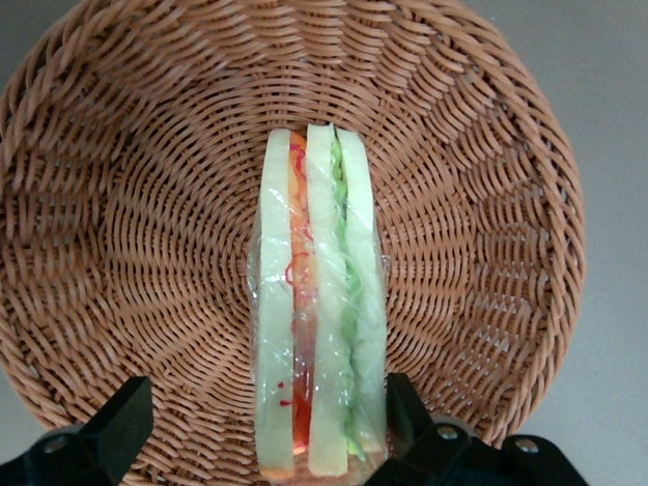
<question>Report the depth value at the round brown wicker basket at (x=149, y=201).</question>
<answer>~226 millimeters</answer>
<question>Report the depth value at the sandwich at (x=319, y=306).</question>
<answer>~148 millimeters</answer>
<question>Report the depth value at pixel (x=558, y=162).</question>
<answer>~182 millimeters</answer>
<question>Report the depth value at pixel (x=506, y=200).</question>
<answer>~206 millimeters</answer>
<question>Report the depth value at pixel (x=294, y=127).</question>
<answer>~220 millimeters</answer>
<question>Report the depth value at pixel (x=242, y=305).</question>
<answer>~236 millimeters</answer>
